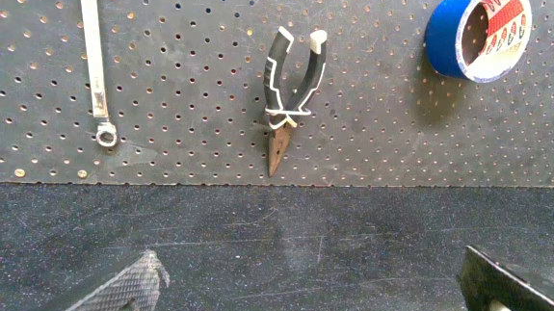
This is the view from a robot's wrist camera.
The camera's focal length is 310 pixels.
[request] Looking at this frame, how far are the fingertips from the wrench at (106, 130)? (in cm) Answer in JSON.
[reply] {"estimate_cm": 28.2}
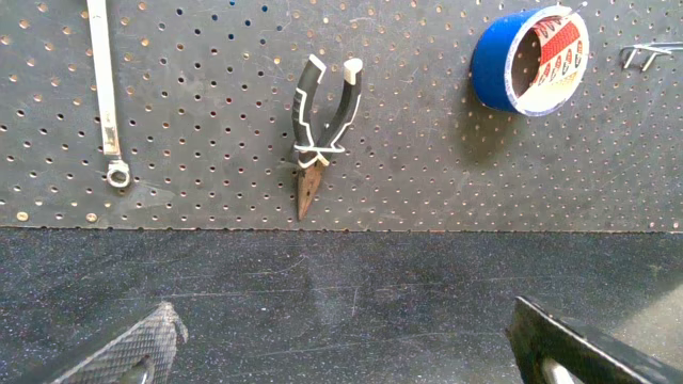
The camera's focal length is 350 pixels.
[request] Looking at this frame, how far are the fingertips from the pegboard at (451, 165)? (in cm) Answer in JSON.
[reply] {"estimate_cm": 32.6}
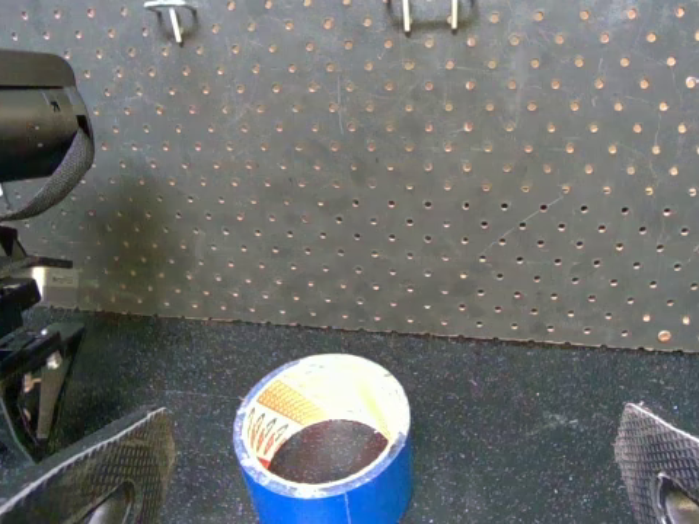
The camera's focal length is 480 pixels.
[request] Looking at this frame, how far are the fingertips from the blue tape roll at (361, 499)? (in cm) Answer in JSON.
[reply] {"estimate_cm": 12.8}
